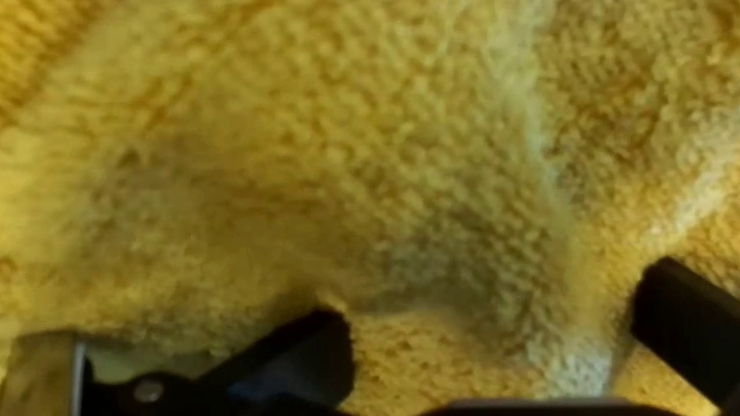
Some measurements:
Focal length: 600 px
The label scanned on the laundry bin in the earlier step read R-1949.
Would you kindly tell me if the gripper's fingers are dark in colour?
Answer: Yes, they are black.
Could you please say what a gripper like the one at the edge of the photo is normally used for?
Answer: It is normally used for grasping, holding and moving objects.
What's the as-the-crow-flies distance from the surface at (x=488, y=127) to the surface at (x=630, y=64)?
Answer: 3.1 centimeters
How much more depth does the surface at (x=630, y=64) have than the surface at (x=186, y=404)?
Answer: 2.1 centimeters
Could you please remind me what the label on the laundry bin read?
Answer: It read R-1949.
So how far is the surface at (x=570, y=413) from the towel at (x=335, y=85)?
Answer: 6.3 centimeters
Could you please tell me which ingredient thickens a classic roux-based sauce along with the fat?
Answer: Flour.
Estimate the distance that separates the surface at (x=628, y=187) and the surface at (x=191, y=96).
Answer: 8.9 centimeters
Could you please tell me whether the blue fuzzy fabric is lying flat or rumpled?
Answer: The fuzzy fabric is actually yellow rather than blue, and it looks rumpled.
